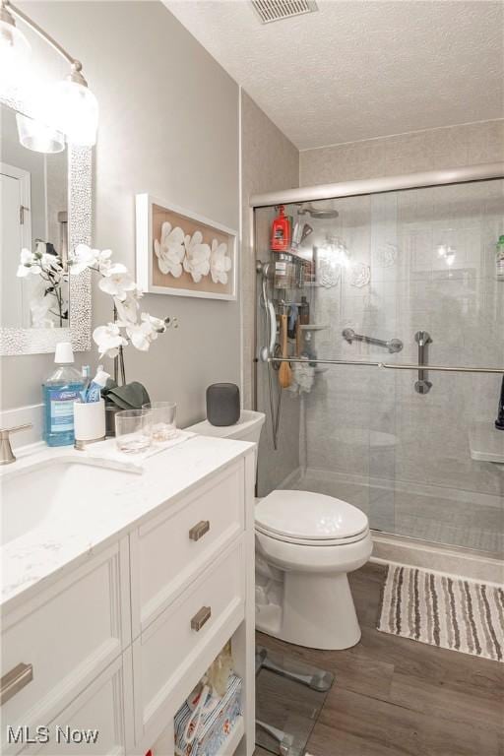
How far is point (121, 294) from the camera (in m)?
1.257
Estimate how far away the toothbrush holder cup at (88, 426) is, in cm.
117.6
